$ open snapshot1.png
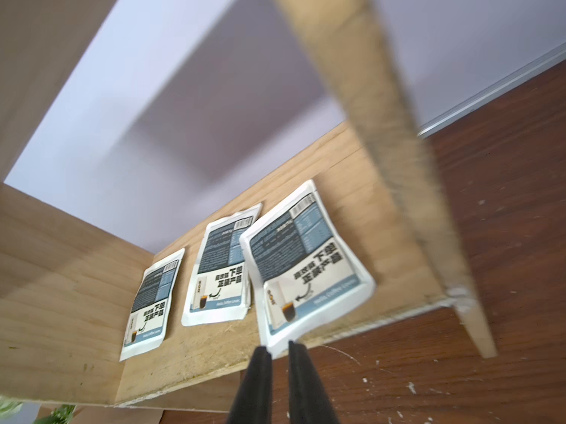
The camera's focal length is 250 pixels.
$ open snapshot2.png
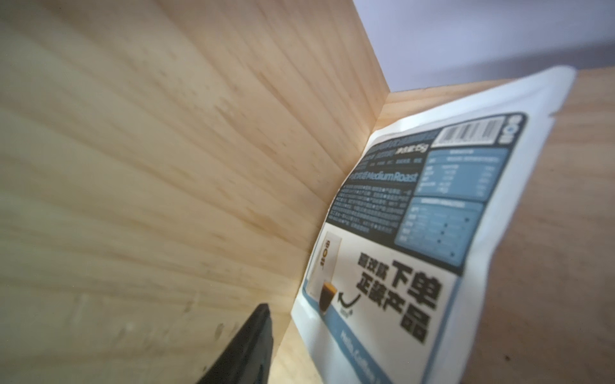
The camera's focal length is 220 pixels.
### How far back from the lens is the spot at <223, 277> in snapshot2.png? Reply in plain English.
The camera is separated from the spot at <223, 277> in snapshot2.png by 95 millimetres.

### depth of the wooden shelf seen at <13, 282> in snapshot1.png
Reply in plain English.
Along the camera's viewing axis, the wooden shelf seen at <13, 282> in snapshot1.png is 252 millimetres out.

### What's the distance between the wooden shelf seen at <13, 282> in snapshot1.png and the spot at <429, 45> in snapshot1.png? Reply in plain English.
The straight-line distance between the wooden shelf seen at <13, 282> in snapshot1.png and the spot at <429, 45> in snapshot1.png is 595 millimetres.

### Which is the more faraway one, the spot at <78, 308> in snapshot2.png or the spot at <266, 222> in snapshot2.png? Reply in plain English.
Between the spot at <78, 308> in snapshot2.png and the spot at <266, 222> in snapshot2.png, the object deeper in the scene is the spot at <266, 222> in snapshot2.png.

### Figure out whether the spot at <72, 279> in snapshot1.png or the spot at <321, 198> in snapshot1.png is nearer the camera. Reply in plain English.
Weighing the spot at <321, 198> in snapshot1.png against the spot at <72, 279> in snapshot1.png for camera distance, the nearer is the spot at <321, 198> in snapshot1.png.

